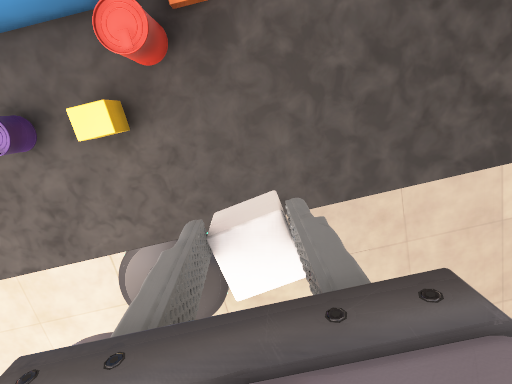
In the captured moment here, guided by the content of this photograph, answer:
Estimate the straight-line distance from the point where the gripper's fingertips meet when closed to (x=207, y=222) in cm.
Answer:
38.1

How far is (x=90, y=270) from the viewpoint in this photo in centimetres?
136.4

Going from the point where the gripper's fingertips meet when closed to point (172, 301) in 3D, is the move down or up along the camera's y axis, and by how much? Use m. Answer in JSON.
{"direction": "down", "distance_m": 0.018}

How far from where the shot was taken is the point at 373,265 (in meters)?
1.403

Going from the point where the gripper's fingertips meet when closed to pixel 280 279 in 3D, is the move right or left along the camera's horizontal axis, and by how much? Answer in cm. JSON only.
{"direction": "right", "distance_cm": 2.1}

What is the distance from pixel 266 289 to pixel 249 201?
6.2 centimetres

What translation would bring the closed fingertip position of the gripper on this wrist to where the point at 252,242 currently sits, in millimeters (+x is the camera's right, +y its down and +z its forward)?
(3, 9, -5)

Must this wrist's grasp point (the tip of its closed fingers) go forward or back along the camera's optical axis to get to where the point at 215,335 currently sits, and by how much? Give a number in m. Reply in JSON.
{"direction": "back", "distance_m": 0.118}

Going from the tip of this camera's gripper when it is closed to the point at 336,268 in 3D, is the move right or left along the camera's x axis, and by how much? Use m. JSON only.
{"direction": "right", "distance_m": 0.032}

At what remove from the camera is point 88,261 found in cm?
135.2

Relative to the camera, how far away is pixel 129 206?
1.774ft

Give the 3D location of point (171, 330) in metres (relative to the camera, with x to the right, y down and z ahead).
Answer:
(-0.021, 0.034, 0.071)

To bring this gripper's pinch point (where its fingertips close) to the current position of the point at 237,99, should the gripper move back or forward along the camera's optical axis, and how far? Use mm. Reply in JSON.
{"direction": "forward", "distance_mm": 312}

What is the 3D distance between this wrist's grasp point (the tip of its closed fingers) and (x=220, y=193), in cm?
36.1

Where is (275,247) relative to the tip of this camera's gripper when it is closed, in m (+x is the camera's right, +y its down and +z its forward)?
(0.017, 0.012, -0.003)

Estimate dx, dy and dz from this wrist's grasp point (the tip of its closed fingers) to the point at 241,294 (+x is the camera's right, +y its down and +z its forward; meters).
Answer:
(-0.004, 0.044, 0.005)

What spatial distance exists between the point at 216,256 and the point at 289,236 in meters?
0.047

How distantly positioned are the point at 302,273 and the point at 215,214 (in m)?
0.074

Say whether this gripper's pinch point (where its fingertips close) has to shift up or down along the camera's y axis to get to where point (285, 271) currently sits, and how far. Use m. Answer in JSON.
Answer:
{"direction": "down", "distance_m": 0.028}

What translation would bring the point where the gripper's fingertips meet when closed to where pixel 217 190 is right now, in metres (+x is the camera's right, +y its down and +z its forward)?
(-0.065, -0.025, 0.353)
